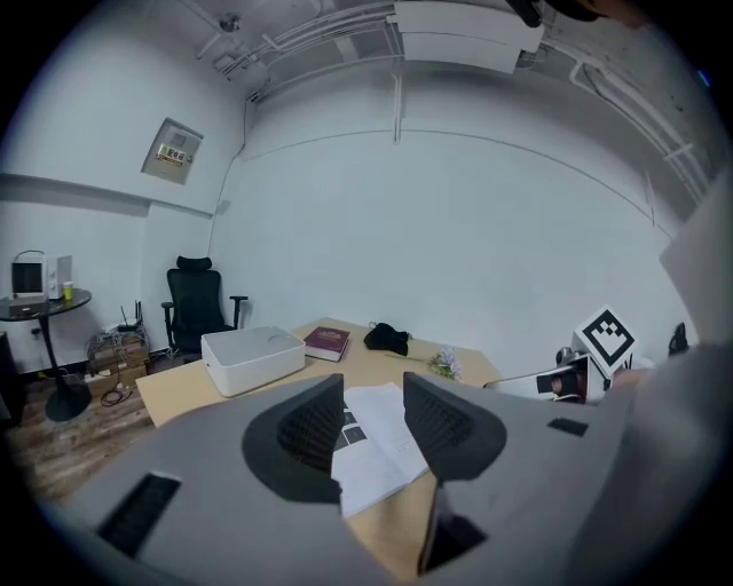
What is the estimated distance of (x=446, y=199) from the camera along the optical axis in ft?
2.980

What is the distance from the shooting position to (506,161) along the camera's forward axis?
2.574 ft

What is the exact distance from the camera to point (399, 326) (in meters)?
1.023

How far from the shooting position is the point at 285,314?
122.9 cm

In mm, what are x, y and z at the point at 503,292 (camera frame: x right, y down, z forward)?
(767, 5, 852)

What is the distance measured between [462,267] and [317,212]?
1.002 meters

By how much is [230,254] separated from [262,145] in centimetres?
115.9

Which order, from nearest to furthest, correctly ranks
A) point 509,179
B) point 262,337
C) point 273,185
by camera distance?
point 262,337, point 509,179, point 273,185

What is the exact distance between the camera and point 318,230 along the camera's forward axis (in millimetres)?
1122

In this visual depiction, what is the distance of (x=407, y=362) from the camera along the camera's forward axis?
673mm

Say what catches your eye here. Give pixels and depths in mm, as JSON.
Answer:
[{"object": "book", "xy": [384, 443], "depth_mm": 264}]

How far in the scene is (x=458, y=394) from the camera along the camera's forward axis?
0.220 feet

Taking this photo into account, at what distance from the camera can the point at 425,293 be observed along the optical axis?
3.188 feet

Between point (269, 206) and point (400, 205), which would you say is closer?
point (400, 205)

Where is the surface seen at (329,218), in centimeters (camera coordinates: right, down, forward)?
(-27.3, -49.7, 109.9)

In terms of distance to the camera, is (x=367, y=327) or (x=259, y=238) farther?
(x=259, y=238)

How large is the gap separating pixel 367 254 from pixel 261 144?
5.589ft

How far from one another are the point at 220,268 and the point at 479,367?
2235 millimetres
